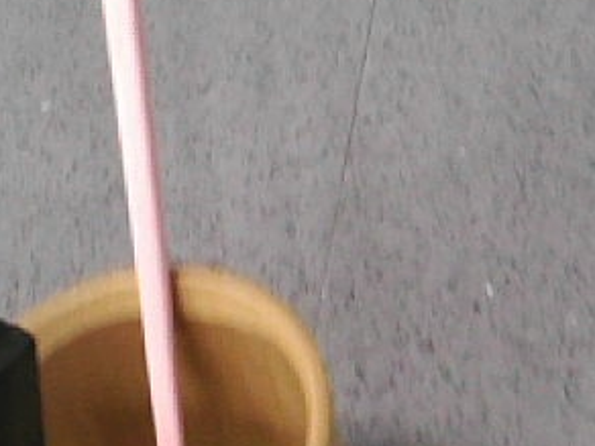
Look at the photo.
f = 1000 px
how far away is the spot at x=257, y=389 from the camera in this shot Approximately 9.6 in.
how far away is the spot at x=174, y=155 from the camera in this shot Approximately 18.0 in.
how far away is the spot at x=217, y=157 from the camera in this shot Approximately 17.8 in.
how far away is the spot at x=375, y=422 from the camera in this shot Approximately 13.8 in.
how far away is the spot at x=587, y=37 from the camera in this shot Approximately 18.4 in.
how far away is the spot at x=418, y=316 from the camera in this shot Approximately 14.8 in.
